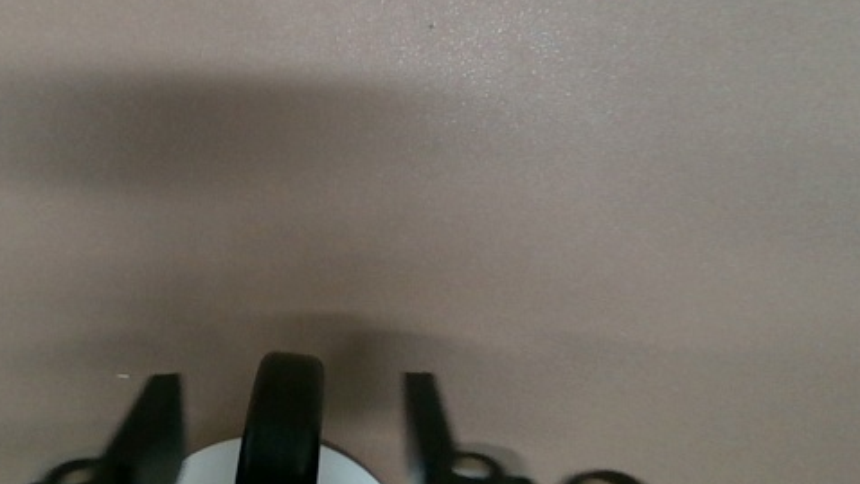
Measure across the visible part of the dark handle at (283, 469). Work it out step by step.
Real size ≈ 1.7 cm
Edge pixels: (238, 465), (316, 473)
Size in pixels = √((316 − 238)² + (473 − 465)²) = 78 px
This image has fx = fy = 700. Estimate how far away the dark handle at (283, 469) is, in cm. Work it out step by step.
Depth = focal length × real size ÷ size in pixels = 700 × 1.7 ÷ 78 = 15.3 cm
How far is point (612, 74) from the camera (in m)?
0.19
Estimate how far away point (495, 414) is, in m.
0.20
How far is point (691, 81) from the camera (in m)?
0.19
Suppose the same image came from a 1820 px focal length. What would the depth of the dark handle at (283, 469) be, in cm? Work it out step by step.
Depth = focal length × real size ÷ size in pixels = 1820 × 1.7 ÷ 78 = 39.7 cm
